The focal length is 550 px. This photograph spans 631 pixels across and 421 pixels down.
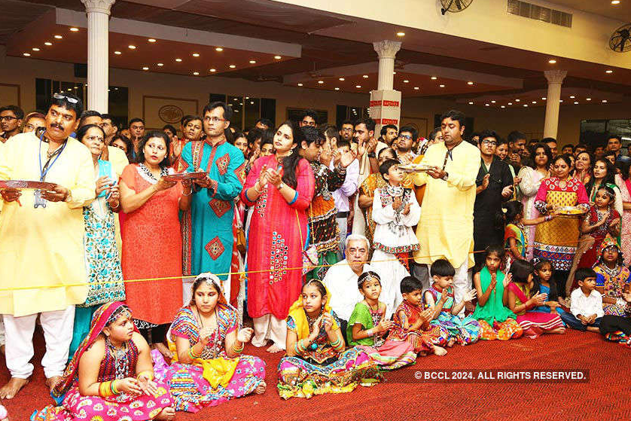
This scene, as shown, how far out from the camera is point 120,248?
3619 mm

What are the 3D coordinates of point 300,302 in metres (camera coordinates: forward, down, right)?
(3.40, 0.56, -0.09)

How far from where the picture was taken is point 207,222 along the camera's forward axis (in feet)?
12.4

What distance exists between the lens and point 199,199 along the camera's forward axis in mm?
3752

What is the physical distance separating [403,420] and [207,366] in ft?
3.54

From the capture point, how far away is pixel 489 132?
4915 millimetres

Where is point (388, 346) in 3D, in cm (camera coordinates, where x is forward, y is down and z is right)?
(351, 87, 47)

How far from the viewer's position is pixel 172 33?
386 inches

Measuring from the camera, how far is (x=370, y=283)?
360cm

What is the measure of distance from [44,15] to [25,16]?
1.82ft

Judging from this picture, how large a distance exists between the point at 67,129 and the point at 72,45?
29.4 feet

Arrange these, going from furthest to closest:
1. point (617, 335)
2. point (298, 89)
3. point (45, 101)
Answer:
point (298, 89)
point (45, 101)
point (617, 335)

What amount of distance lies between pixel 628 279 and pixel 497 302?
1.55m

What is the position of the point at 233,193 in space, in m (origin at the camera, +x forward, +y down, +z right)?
(3.68, -0.12, -0.55)

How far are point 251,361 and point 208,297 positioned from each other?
0.44m

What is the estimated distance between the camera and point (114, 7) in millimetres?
8172

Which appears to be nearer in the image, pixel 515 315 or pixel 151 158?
pixel 151 158

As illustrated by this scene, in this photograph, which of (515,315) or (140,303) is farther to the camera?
(515,315)

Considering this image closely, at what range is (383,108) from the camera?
8.85 meters

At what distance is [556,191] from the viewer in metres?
5.09

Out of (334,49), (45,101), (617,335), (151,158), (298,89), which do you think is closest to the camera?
(151,158)

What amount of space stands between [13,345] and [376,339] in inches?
83.8

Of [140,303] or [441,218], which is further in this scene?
[441,218]
